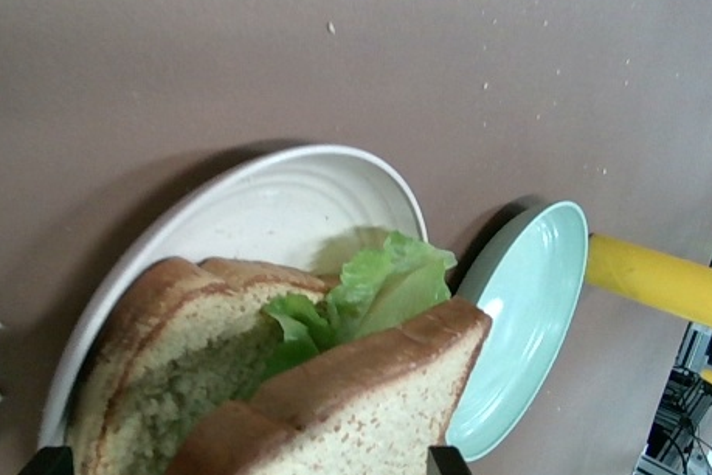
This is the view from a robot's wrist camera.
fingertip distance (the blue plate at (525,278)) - 35.1 centimeters
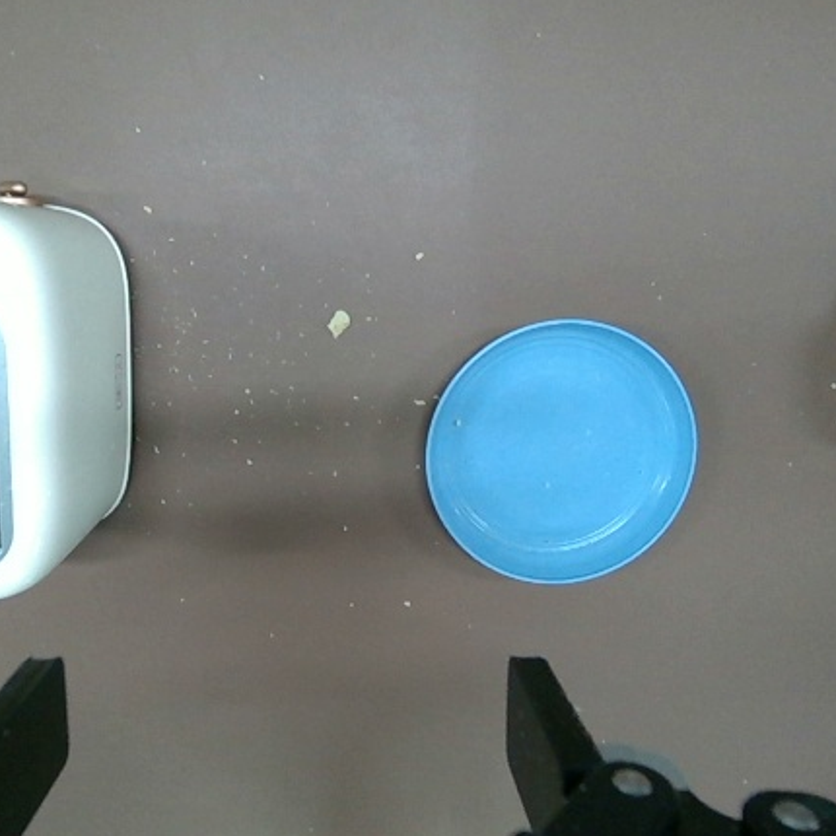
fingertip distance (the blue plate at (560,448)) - 43.6 centimeters
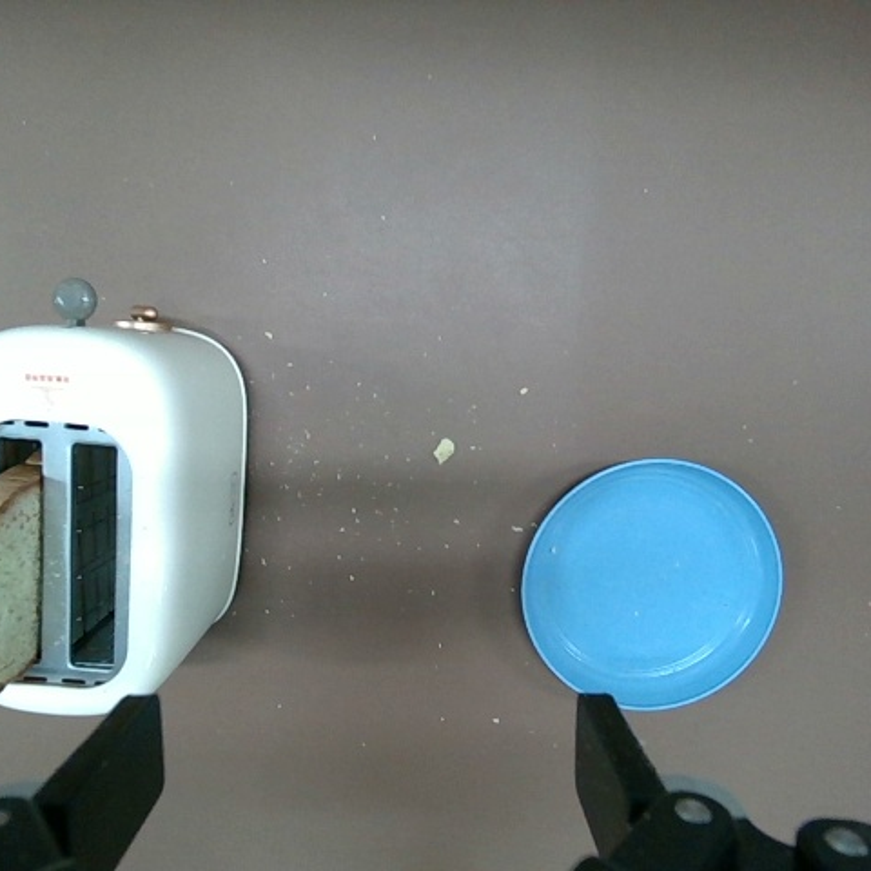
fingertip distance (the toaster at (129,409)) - 26.5 centimeters
